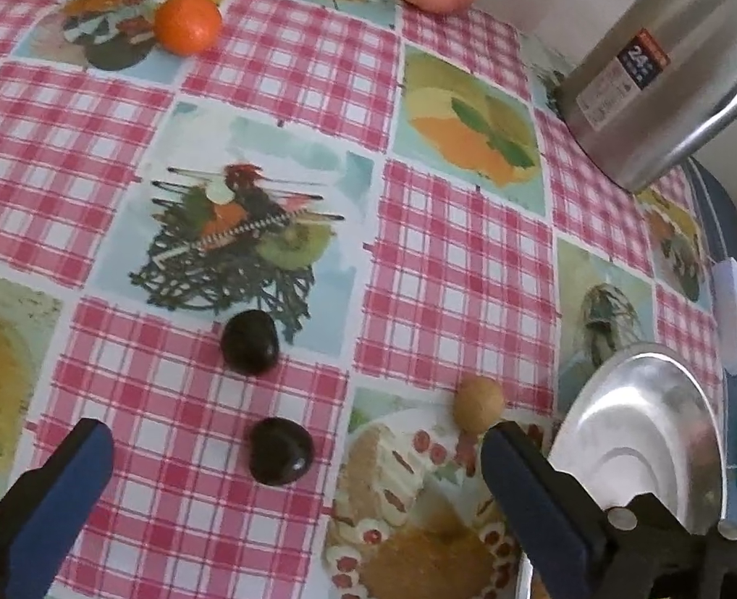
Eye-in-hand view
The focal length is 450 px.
> Camera-to-checked-cloth desk at (214, 130) range?
8.3 in from the camera.
> Camera-to-surface at (99, 145) range?
7.3 in from the camera.
> Camera-to-surface at (466, 227) range?
9.9 in from the camera.
> Camera-to-surface at (68, 342) range?
6.0 in from the camera.
> Camera-to-surface at (196, 133) range?
8.2 in from the camera.
> Camera-to-surface at (179, 292) range?
7.1 in from the camera.
> Any idea how far the surface at (99, 145) is from the checked-cloth desk at (214, 130)?
Roughly 2.4 in in a straight line.
